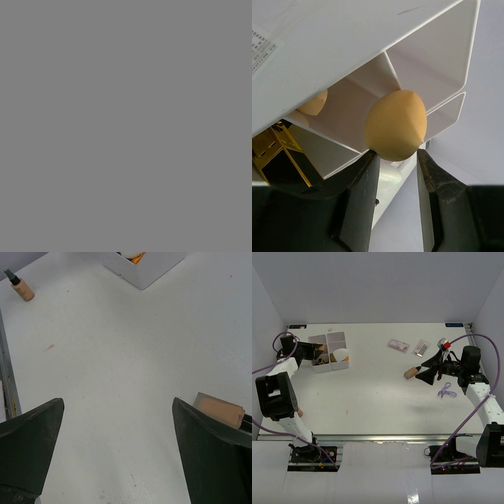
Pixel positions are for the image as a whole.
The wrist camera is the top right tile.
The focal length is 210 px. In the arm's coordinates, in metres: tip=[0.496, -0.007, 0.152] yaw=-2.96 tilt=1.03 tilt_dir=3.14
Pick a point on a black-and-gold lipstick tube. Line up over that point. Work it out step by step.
Black-and-gold lipstick tube: pixel (272, 157)
Going straight down, the gripper lands at: (323, 108)
Offset right in the picture ≈ -0.052 m
Offset up in the picture ≈ 0.011 m, ignoring height (the point only appears below the landing spot because of the viewpoint)
Picture right, in the arm's axes = (cos(yaw), sin(yaw)) = (cos(-2.96), sin(-2.96)) = (-0.984, -0.181)
Picture up, in the arm's axes = (-sin(yaw), cos(yaw)) = (0.181, -0.984)
Move = offset right × picture right + offset up × picture up = -0.052 × (-0.984, -0.181) + 0.011 × (0.181, -0.984) = (0.053, -0.001) m
New position = tip + move = (0.496, -0.007) + (0.053, -0.001) = (0.549, -0.008) m
Length of the move = √(0.053² + (-0.001)²) = 0.053 m
Lined up before the move (within 0.02 m)? 0.053 ≥ 0.02, so no
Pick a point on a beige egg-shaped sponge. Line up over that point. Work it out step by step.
Beige egg-shaped sponge: pixel (396, 125)
Going straight down, the gripper lands at: (323, 108)
Offset right in the picture ≈ 0.000 m
Offset up in the picture ≈ 0.038 m, ignoring height (the point only appears below the landing spot because of the viewpoint)
Picture right, in the arm's axes = (cos(yaw), sin(yaw)) = (cos(-2.96), sin(-2.96)) = (-0.984, -0.181)
Picture up, in the arm's axes = (-sin(yaw), cos(yaw)) = (0.181, -0.984)
Move = offset right × picture right + offset up × picture up = 0.000 × (-0.984, -0.181) + 0.038 × (0.181, -0.984) = (0.007, -0.037) m
New position = tip + move = (0.496, -0.007) + (0.007, -0.037) = (0.503, -0.044) m
Length of the move = √(0.007² + (-0.037)²) = 0.038 m
Lined up before the move (within 0.02 m)? 0.038 ≥ 0.02, so no
